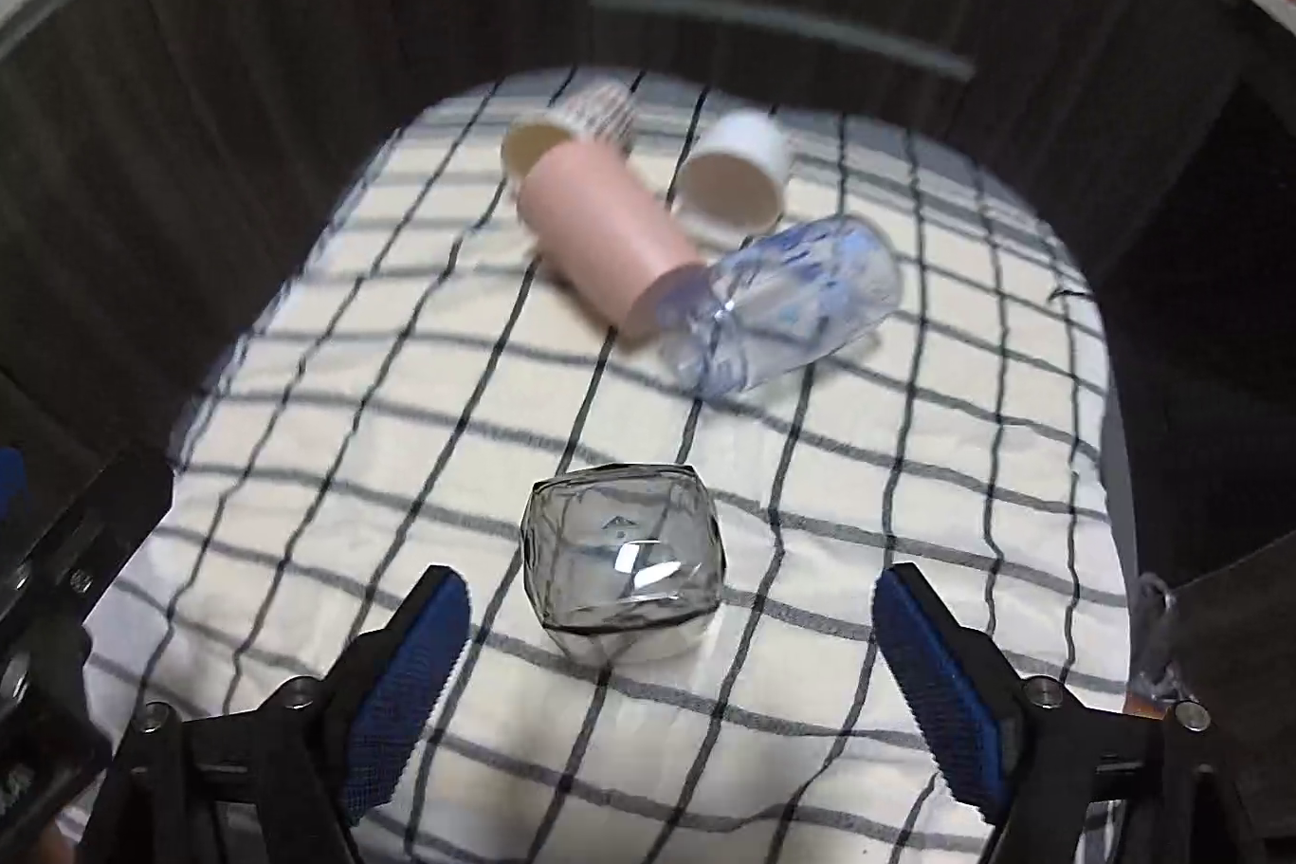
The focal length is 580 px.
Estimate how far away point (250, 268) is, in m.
0.690
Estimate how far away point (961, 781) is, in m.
0.065
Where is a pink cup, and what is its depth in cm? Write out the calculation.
Pixel: (601, 228)
Endpoints: (560, 272), (653, 196)
Span in pixels = √((653 − 560)² + (272 − 196)²) = 120 px
True span ≈ 6.6 cm
Depth = focal length × true span / span in pixels = 580 × 6.6 / 120 = 31.9 cm
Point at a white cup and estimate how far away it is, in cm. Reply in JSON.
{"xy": [733, 181], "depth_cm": 33.3}
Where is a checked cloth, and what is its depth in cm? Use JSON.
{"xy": [738, 815], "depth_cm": 20.9}
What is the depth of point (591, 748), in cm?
22.2
